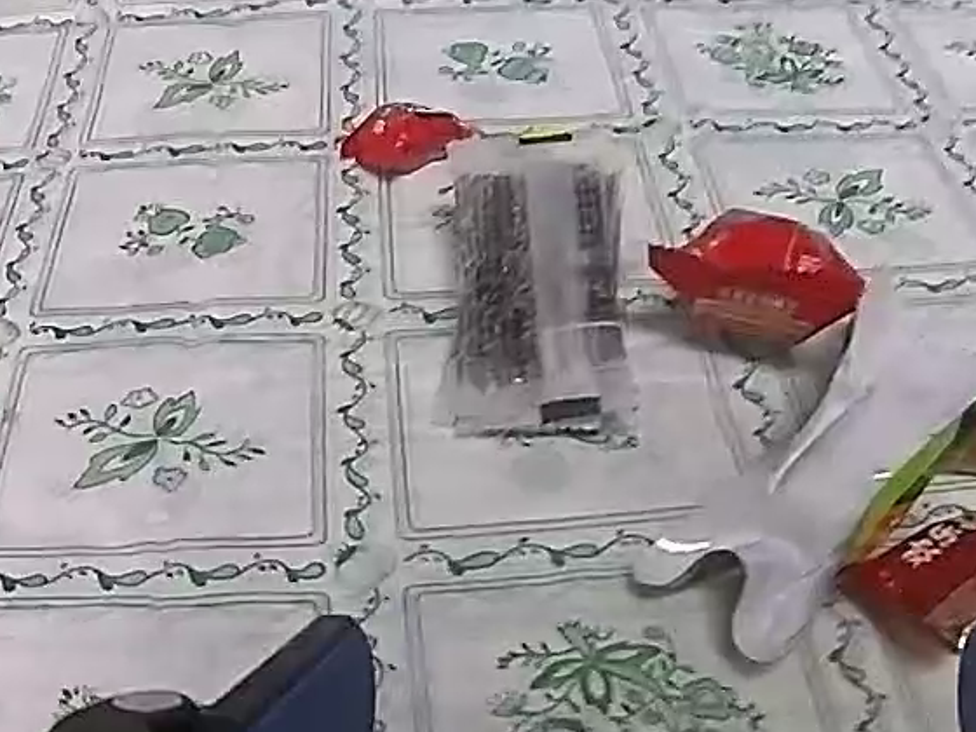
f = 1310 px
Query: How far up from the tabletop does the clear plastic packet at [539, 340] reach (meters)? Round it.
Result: I'd say 0.03 metres.
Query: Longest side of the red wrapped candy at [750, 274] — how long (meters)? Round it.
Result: It's 0.05 metres long.
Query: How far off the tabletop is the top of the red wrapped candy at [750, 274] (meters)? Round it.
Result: It reaches 0.04 metres.
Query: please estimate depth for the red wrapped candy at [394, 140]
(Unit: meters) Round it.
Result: Looks like 0.39 metres.
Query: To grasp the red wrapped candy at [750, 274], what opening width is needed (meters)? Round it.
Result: 0.03 metres or so.
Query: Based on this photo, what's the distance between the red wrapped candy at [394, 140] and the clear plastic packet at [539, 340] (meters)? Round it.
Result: Close to 0.11 metres.
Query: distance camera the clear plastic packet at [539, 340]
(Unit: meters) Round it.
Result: The depth is 0.31 metres.
